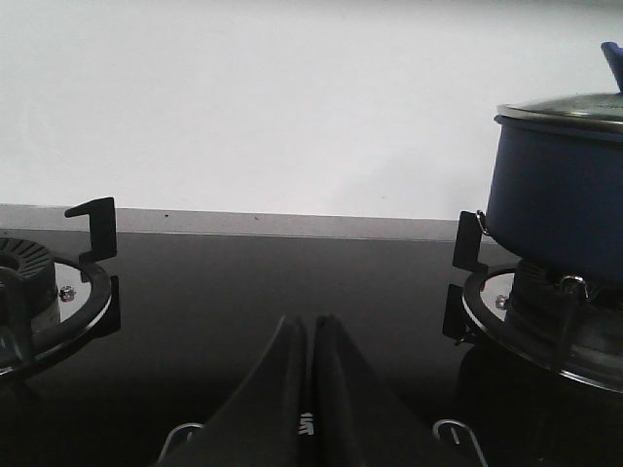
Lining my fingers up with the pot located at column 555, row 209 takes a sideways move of 15 centimeters to the right.
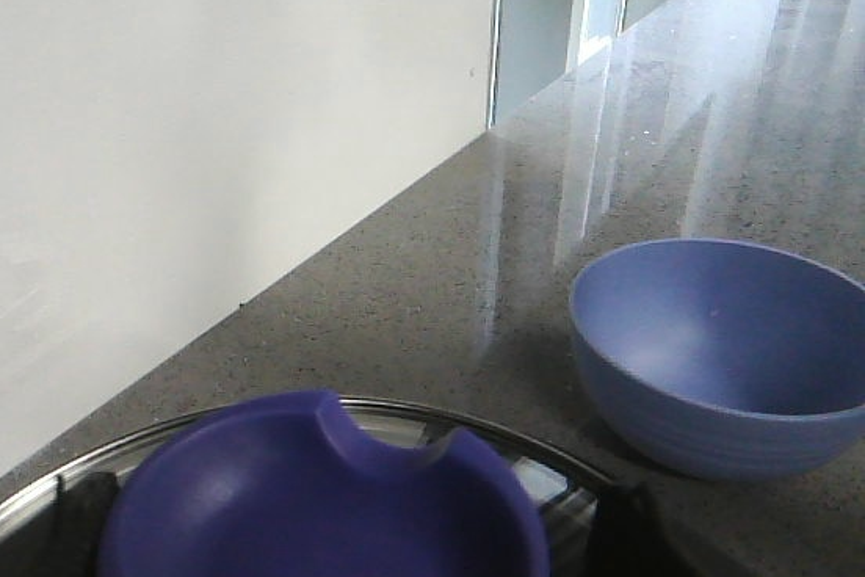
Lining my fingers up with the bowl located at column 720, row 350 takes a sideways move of 20 centimeters to the right.
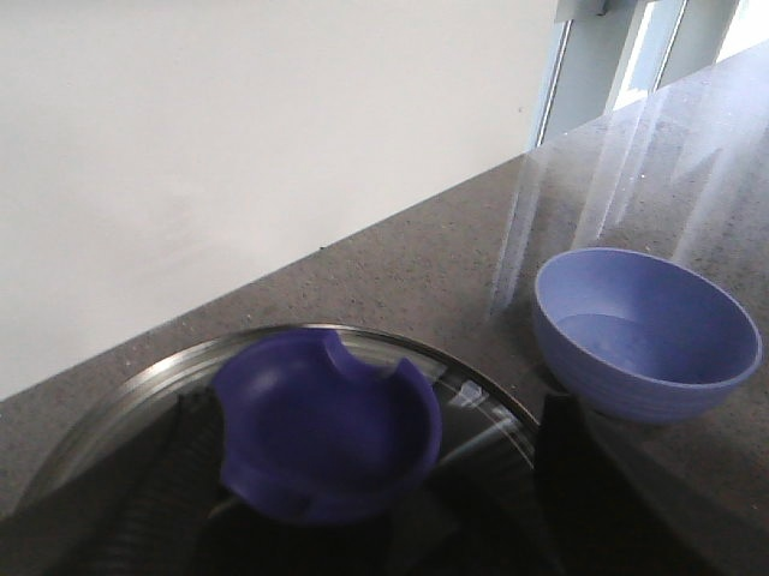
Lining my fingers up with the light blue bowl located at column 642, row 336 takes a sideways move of 20 centimeters to the right.
